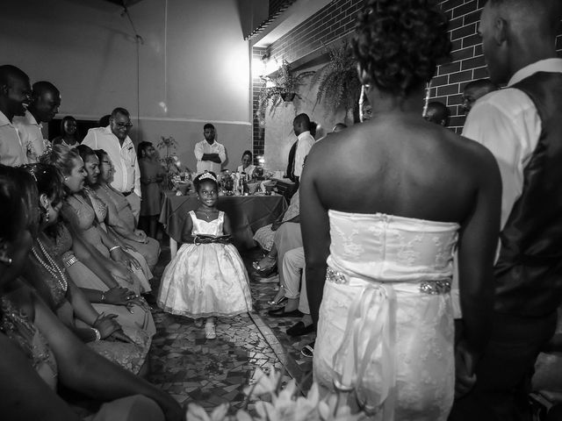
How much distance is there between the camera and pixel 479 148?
107 centimetres

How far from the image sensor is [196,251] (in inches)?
143

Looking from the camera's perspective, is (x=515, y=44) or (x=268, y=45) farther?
(x=268, y=45)

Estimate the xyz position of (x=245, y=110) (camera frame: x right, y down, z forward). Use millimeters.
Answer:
(-842, -2361, 10320)

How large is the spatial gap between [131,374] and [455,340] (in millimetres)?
1032

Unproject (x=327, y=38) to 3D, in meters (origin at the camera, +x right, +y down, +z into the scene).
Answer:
(0.74, -2.71, 6.84)

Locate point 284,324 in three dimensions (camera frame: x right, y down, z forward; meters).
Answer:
(0.03, 0.99, 3.78)

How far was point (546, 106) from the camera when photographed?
1286mm

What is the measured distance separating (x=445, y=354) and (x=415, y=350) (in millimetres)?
94

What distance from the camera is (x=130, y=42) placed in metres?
9.20

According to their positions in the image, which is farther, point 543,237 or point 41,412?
point 543,237

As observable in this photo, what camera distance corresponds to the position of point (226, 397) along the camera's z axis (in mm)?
2607

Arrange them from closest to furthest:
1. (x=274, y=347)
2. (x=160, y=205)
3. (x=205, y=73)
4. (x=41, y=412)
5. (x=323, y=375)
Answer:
(x=41, y=412), (x=323, y=375), (x=274, y=347), (x=160, y=205), (x=205, y=73)

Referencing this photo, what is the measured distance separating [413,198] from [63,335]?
121 cm

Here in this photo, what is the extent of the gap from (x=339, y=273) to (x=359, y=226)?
0.52 feet

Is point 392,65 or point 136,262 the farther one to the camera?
point 136,262

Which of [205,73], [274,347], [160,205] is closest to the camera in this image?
[274,347]

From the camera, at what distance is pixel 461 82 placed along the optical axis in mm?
3852

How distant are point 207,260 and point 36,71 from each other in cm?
693

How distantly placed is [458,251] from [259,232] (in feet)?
13.2

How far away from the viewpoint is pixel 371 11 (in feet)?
3.53

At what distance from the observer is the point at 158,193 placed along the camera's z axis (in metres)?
7.17

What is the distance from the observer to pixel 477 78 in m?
3.67
